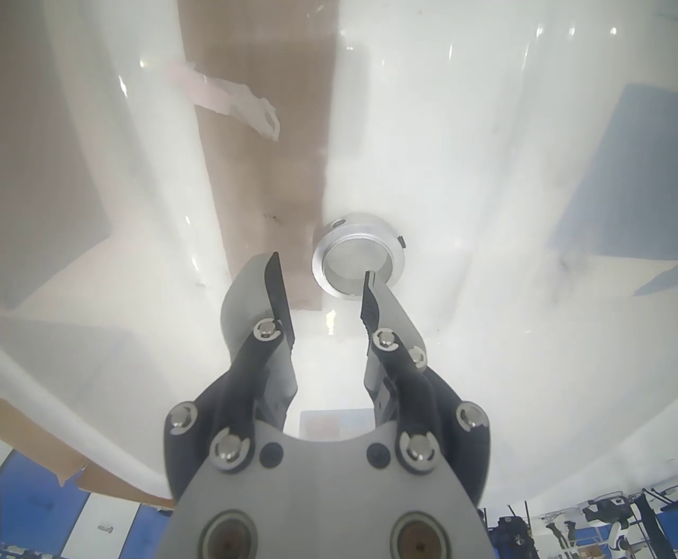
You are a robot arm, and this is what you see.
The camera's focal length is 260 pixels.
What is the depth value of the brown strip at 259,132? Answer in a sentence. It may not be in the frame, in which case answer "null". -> It's roughly 112mm from the lens.
